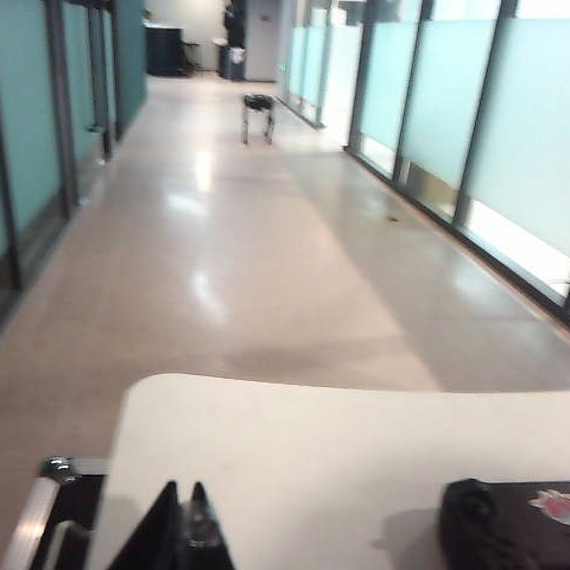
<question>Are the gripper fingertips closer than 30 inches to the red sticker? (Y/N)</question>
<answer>Y</answer>
